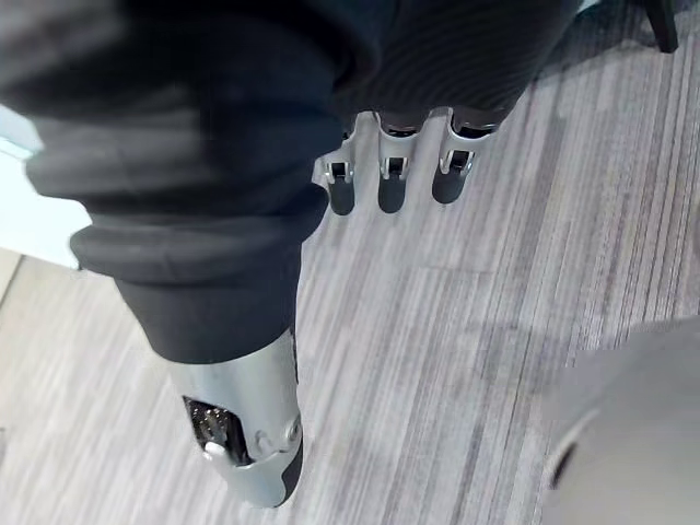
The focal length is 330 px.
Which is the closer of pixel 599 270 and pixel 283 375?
pixel 283 375

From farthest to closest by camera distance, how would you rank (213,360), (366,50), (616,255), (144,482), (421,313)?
(144,482) → (421,313) → (616,255) → (213,360) → (366,50)

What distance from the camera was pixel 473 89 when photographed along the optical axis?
85 mm

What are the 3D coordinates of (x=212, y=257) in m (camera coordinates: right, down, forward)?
(-0.021, -0.003, 0.052)

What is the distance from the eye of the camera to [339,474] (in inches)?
26.66

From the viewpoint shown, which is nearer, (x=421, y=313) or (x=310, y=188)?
(x=310, y=188)

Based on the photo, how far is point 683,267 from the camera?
45.4 cm

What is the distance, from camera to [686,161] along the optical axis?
489 mm

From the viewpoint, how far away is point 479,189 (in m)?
0.696

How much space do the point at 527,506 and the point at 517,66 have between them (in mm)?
594

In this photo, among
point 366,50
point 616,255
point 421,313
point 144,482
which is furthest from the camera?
point 144,482

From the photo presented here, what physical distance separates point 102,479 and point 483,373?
1.605 meters

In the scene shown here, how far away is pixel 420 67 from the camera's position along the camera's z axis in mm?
69

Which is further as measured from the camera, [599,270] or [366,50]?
[599,270]

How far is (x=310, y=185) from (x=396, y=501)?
0.684 meters

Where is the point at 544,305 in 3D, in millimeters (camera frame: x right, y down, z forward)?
(334, 53, 547)

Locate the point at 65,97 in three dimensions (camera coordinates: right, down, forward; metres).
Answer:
(-0.035, -0.022, 0.041)

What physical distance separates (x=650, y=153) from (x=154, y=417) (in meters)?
1.568

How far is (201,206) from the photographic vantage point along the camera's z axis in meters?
0.048

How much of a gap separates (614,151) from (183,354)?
73.2 cm

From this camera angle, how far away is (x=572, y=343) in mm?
506

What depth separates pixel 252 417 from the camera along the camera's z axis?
0.251 ft

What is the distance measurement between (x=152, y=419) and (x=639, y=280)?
57.81 inches
